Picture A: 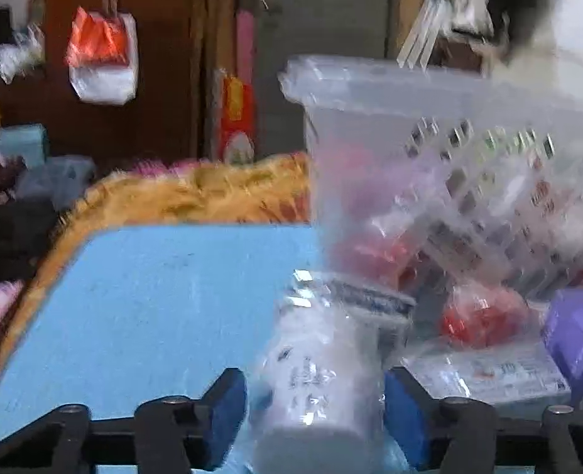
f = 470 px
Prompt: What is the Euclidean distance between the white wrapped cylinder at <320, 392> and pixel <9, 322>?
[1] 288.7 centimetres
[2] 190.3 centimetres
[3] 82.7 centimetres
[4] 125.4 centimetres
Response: 3

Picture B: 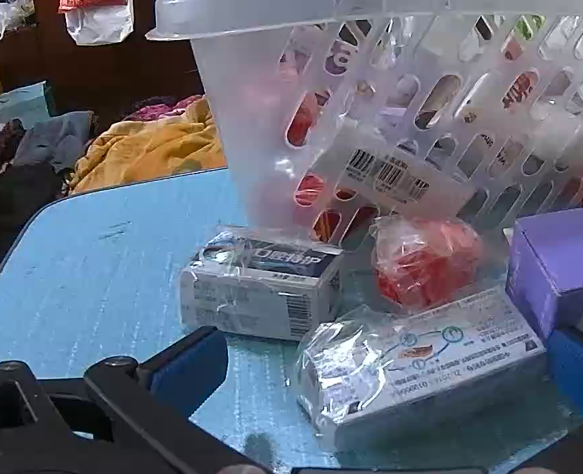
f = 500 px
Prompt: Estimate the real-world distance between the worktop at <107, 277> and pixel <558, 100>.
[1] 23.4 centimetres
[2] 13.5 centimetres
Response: 1

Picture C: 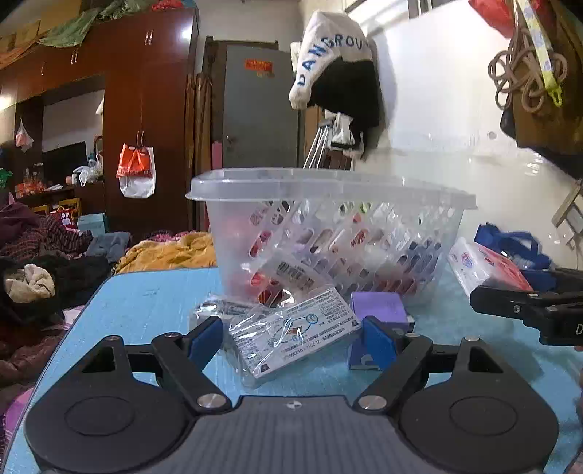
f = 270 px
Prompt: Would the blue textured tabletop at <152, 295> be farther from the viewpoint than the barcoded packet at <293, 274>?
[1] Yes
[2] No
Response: 1

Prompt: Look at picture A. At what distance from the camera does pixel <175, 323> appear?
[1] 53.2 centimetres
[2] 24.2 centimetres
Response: 2

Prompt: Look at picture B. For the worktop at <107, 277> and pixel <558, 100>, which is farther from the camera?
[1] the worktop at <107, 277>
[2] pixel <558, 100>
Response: 1

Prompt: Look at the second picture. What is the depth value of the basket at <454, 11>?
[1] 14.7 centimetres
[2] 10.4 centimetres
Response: 1

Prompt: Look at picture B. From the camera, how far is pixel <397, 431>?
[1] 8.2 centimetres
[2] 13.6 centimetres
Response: 2

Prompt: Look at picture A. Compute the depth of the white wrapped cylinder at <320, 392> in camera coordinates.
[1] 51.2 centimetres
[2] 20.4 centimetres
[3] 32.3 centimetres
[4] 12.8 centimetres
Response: 4

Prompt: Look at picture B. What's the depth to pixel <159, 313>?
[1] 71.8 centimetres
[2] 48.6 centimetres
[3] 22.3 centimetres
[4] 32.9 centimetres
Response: 3

